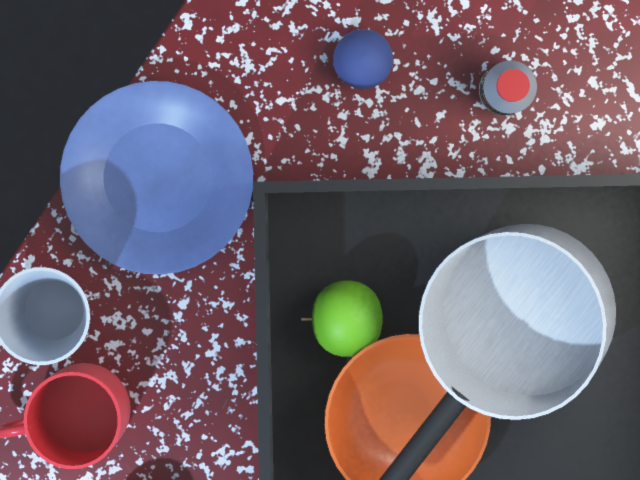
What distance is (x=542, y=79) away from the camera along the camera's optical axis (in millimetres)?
2231

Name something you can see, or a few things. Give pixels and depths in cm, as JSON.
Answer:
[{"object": "plate", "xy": [156, 177], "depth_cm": 223.0}, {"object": "cup", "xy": [42, 316], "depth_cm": 223.3}]

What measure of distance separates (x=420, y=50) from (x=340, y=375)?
0.325 m

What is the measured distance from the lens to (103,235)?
222.1cm

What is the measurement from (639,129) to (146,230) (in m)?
0.485

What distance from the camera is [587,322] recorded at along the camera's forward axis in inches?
84.76

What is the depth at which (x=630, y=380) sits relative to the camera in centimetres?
223.5

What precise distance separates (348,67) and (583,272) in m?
0.292

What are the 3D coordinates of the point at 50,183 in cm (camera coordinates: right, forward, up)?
(-35.8, 307.7, 7.5)

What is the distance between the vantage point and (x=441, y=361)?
2.131m

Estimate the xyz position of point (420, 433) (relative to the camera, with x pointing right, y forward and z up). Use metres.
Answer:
(0.091, 2.103, -0.176)

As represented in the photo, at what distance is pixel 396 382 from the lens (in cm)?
222.2

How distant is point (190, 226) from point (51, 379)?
211mm

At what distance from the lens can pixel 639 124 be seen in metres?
2.232

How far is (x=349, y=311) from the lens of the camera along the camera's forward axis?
216.3 cm
